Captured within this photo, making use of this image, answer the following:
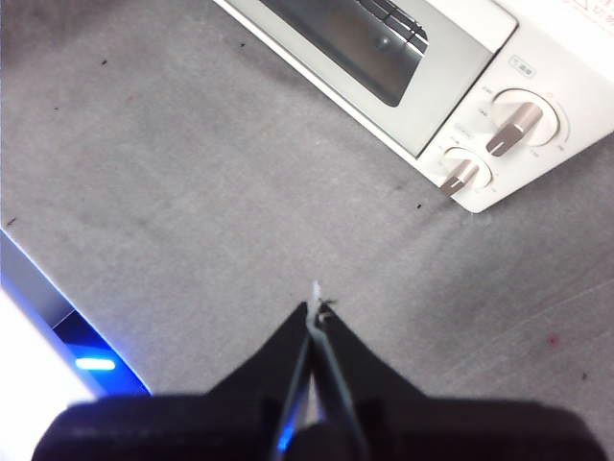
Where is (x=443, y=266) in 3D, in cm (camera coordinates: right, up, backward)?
(10.9, -3.1, -36.4)

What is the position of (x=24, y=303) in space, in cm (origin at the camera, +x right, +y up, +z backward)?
(-22.5, -5.8, -33.7)

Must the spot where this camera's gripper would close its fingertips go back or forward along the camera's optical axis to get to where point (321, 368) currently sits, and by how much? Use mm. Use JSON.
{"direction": "back", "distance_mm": 30}

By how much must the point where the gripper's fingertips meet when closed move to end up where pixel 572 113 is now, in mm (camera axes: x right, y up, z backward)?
(121, 80, -70)

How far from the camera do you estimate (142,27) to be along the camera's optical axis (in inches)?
15.37

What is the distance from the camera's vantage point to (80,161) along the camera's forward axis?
1.184 feet

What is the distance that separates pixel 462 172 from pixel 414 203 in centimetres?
8.8

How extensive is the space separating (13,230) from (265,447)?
369 millimetres

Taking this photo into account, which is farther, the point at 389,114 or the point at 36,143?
the point at 36,143

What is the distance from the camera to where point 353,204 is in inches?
14.58

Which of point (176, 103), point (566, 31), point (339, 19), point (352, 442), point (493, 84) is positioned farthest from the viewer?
point (176, 103)

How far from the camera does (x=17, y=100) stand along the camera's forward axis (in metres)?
0.368

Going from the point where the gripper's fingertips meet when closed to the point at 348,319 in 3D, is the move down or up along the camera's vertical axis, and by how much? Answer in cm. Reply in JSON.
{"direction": "down", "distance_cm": 4.7}

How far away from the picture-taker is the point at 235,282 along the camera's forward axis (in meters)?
0.350

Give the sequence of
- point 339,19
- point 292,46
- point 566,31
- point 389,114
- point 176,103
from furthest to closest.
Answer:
point 176,103 > point 292,46 > point 389,114 > point 339,19 > point 566,31

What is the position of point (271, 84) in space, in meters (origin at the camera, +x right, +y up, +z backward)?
(-0.038, 0.130, -0.388)

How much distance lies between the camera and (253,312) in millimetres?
347

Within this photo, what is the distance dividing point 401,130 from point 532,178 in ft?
0.330

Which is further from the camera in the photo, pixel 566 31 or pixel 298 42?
pixel 298 42

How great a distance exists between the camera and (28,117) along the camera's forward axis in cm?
36.5

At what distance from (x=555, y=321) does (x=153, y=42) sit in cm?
42.2

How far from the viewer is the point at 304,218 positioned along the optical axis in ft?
1.197

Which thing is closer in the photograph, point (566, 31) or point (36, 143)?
point (566, 31)

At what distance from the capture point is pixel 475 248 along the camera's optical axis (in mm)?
370

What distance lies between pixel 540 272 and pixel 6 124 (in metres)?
0.467

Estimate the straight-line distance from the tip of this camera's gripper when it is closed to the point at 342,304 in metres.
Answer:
0.223

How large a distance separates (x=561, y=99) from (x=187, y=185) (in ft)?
0.903
